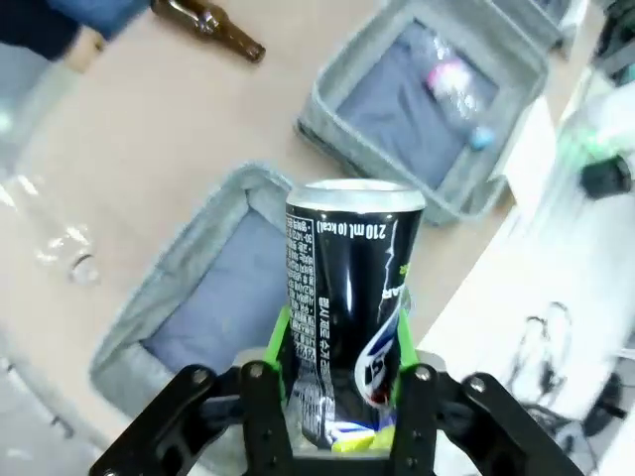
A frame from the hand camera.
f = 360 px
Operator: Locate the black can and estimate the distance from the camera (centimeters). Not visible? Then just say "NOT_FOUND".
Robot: 347,288, 12cm
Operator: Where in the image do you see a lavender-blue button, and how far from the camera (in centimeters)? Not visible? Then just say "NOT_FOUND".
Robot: NOT_FOUND
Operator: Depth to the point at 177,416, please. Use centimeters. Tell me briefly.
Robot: Looks like 9cm.
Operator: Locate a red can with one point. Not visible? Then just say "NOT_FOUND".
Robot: NOT_FOUND
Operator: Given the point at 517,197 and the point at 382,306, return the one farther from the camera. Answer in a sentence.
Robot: The farther one is the point at 517,197.
